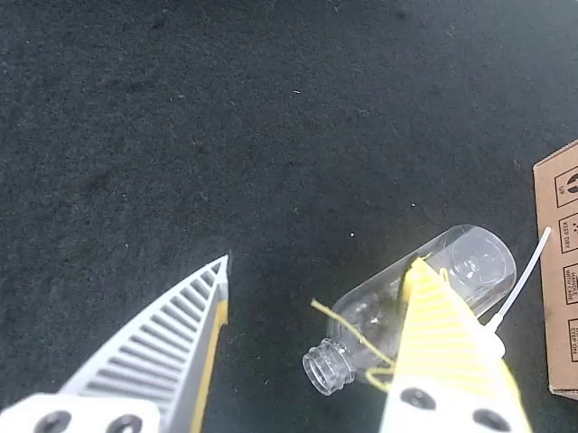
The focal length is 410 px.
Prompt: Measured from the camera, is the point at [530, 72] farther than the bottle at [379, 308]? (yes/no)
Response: Yes.

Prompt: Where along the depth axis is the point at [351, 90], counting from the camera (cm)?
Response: 25.9 cm.

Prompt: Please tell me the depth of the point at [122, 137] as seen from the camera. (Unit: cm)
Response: 20.3 cm.

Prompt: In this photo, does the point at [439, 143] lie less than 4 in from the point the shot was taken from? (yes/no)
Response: No.

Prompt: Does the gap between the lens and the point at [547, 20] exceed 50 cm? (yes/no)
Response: No.

